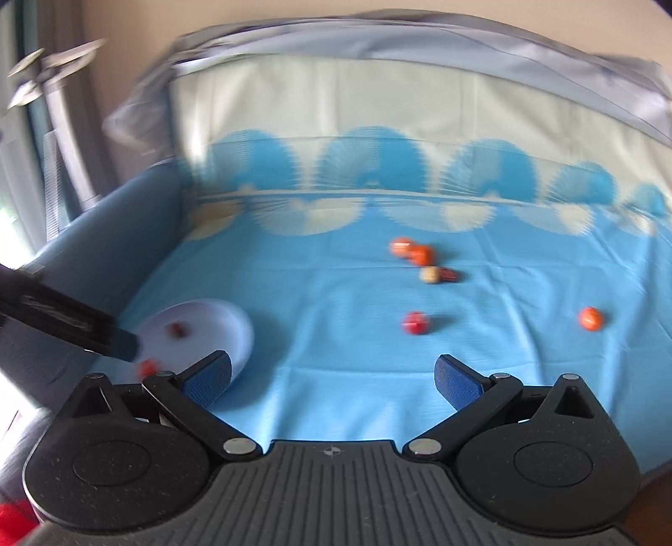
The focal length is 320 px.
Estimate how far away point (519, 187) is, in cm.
66.5
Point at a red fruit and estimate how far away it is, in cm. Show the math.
Location: (416, 323)
Edge pixels: (402, 323), (429, 323)
Size in pixels = 429 − 402 = 27 px
Real size ≈ 3.6 cm
Distance from the camera = focal length × real size / size in pixels = 320 × 3.6 / 27 = 42.7 cm
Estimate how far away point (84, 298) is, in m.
0.395
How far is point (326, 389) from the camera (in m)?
0.353
